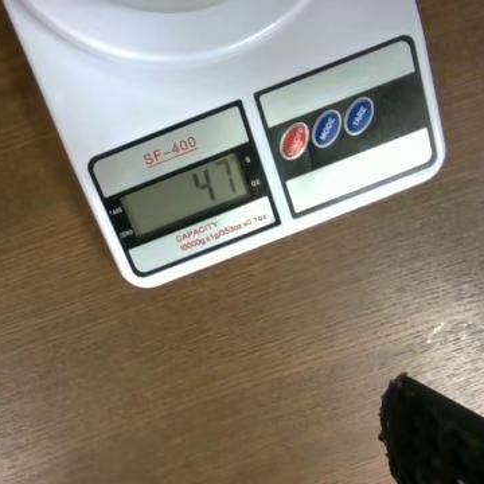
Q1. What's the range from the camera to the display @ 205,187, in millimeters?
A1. 186 millimeters.

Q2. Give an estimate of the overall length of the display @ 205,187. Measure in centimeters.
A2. 5 centimeters.

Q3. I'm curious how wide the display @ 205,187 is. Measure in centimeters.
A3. 2 centimeters.

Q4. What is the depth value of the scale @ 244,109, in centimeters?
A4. 18 centimeters.

